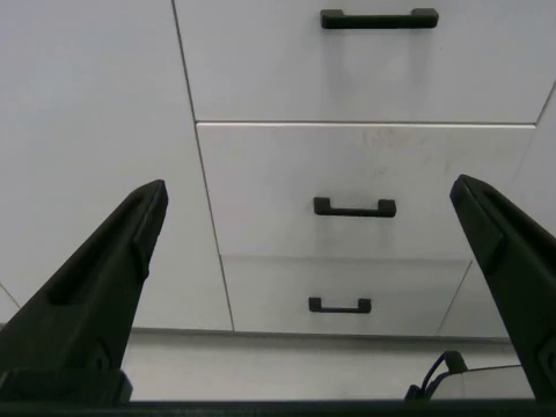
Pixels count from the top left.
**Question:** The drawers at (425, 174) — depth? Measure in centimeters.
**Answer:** That's 46.7cm.

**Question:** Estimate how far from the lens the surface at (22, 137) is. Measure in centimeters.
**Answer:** The camera is 45.2cm from the surface at (22, 137).

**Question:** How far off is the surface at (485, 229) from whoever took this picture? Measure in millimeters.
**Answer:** I'd say 108mm.

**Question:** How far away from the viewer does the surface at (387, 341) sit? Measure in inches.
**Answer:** Somewhere near 32.0in.

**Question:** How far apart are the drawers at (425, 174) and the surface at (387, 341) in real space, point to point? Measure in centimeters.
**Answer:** 48.3cm or so.

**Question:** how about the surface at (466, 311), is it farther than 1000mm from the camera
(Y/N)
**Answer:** N

